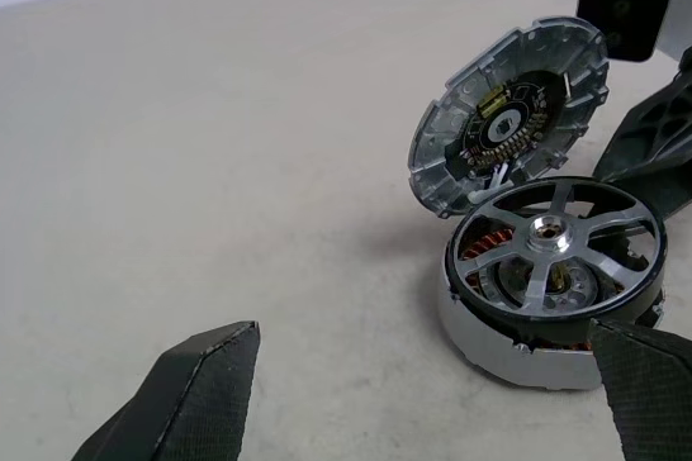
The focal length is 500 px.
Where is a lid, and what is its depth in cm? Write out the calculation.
Pixel: (511, 113)
Endpoints: (416, 197), (604, 40)
Span in the image = sqrt((604 - 416)^2 + (197 - 40)^2) = 245 px
Actual span ≈ 7.1 cm
Depth = focal length * actual span / span in the image = 500 * 7.1 / 245 = 14.5 cm
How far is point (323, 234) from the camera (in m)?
0.245
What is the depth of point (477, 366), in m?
0.191
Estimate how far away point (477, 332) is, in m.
0.174
